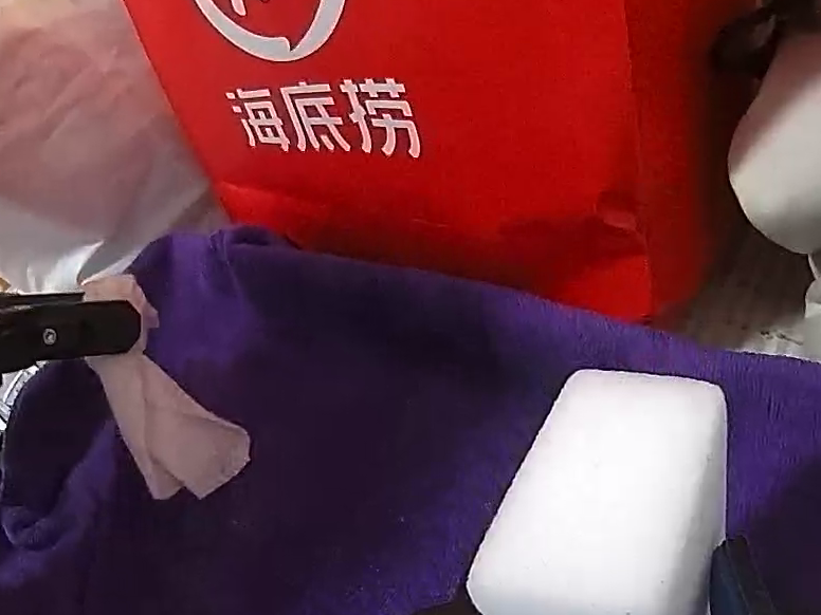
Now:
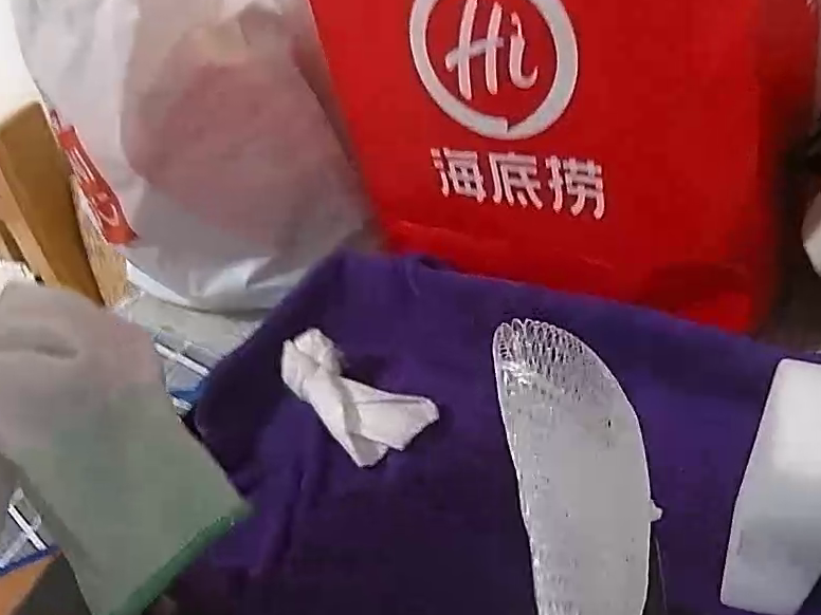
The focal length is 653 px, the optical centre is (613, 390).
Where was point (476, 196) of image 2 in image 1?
[281, 144]
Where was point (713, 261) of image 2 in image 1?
[583, 213]
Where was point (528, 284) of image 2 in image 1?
[357, 260]
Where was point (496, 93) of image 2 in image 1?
[268, 1]
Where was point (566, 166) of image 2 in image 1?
[364, 89]
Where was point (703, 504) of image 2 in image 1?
hidden
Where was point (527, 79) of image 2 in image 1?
out of view
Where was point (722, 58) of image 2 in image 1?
out of view
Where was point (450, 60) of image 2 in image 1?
out of view
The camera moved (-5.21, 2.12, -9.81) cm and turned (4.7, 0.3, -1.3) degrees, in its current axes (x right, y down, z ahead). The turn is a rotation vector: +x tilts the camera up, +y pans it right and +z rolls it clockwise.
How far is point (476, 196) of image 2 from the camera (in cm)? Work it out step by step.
Same point in image 1: (281, 144)
Lens distortion: too large to triangulate
Depth by eye: about 30.7 cm
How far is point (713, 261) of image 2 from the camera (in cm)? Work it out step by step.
Same point in image 1: (583, 213)
Lens distortion: small
With the camera's turn undone = (583, 213) rotated by (-4.7, -0.3, 1.3) degrees = (584, 269)
Parallax in x = 584 - 713 = -129 px
Pixels from centre = 584 - 613 = -29 px
Depth = (focal length * move right - pixels from centre * move ahead) / parallax = (653 * (-5.21) - (-29) * (-9.81)) / (-129) = (-3402.13 - 284.49) / (-129) = -3686.62 / (-129) = 28.6 cm
